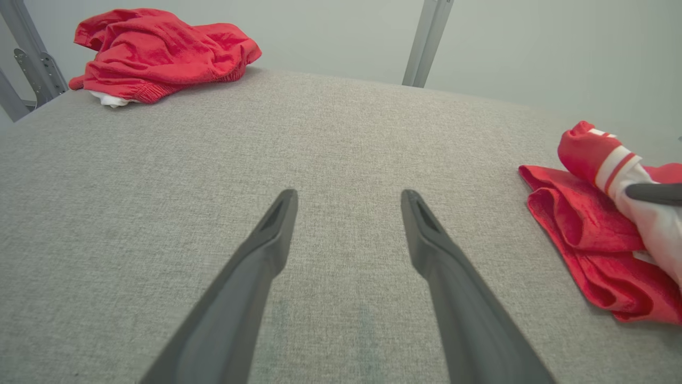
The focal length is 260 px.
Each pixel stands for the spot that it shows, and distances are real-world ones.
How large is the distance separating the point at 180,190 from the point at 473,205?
235mm

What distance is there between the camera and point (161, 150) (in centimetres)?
22.2

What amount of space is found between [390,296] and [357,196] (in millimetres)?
80

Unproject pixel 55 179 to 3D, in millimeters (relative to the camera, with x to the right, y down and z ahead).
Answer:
(-220, -3, 188)

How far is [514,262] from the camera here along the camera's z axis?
7.27 inches

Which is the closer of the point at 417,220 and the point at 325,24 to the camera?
the point at 417,220

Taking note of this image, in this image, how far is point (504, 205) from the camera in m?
0.222

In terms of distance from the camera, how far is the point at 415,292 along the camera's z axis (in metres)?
0.163

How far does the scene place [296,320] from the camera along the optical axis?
0.145 meters

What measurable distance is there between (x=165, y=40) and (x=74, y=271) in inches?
10.90

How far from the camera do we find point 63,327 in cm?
12.6

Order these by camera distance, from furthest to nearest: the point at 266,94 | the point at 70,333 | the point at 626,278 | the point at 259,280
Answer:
the point at 266,94
the point at 626,278
the point at 70,333
the point at 259,280

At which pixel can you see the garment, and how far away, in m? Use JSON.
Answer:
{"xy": [575, 229], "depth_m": 0.189}

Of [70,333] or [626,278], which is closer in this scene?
[70,333]

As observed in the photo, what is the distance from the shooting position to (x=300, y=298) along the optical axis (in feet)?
0.499

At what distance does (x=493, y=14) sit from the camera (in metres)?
0.623

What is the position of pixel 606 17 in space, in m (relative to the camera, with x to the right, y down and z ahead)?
(0.674, -0.423, 0.615)

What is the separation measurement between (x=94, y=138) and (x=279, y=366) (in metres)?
0.254
